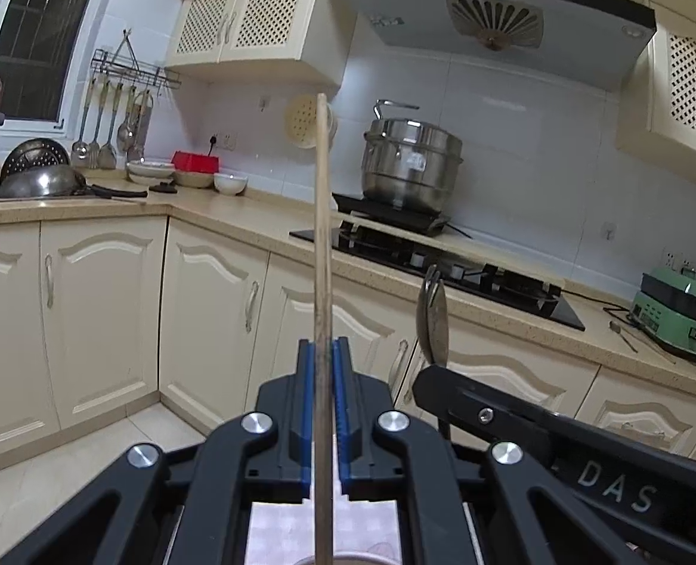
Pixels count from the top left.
> Note to self: check how much farther the chopstick at <324, 241> is from the camera than the surface at <237, 424>.
A. 3.6 cm
B. 6.3 cm
C. 2.1 cm
B. 6.3 cm
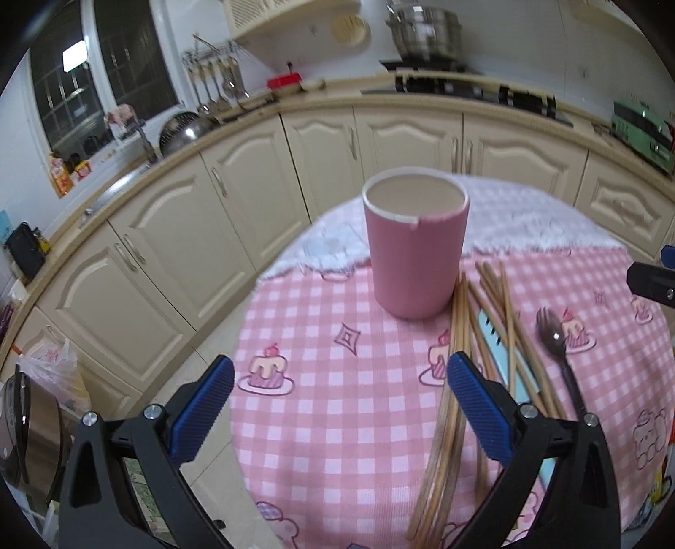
> Note to self: check how much farther the surface at <351, 211> is from the camera than the surface at <372, 261>.
A. 7.0 cm
B. 14.7 cm
B. 14.7 cm
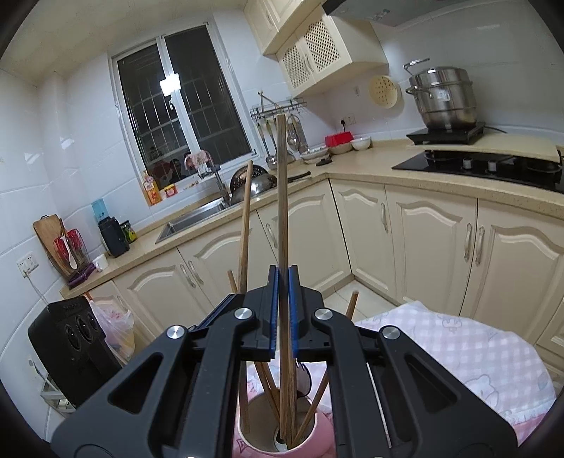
> Note to self: check how much farther the surface at <191, 153> is from the camera than the surface at <184, 257>.
A. 18.1 cm
B. 25.7 cm
C. 36.3 cm
D. 51.4 cm
D. 51.4 cm
